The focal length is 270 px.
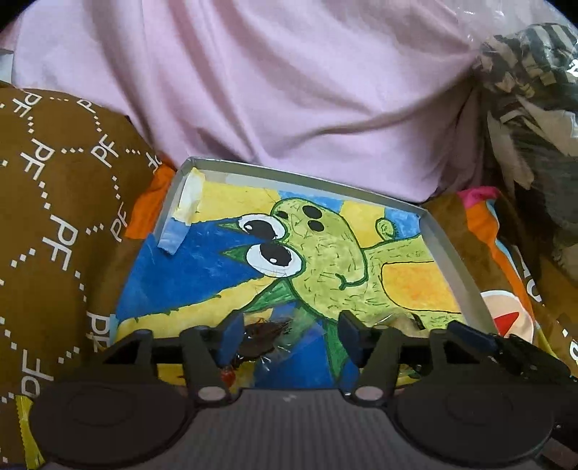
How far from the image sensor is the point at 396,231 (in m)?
0.359

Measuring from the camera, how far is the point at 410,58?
32.4cm

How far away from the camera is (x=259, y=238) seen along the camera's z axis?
273 millimetres

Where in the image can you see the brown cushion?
(54, 216)

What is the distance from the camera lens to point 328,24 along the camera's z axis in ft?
0.872

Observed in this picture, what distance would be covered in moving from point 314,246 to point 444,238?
20.3 centimetres

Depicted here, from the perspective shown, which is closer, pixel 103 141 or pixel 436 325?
pixel 103 141

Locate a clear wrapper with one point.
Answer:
[265,334]

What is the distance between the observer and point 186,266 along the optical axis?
0.720 feet

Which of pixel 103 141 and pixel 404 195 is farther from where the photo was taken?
pixel 404 195

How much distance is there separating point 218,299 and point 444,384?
182 mm

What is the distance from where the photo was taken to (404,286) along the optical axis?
11.36 inches

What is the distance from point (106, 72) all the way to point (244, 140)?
198 millimetres

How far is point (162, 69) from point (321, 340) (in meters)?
0.327

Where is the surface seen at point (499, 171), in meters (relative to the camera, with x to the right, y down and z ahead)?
(0.411, -0.156, 0.391)

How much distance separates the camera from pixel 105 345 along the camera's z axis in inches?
6.16

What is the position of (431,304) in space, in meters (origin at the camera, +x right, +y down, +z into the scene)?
(0.166, 0.064, 0.280)

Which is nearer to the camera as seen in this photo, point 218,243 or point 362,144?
point 218,243

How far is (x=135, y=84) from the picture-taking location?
0.214 meters
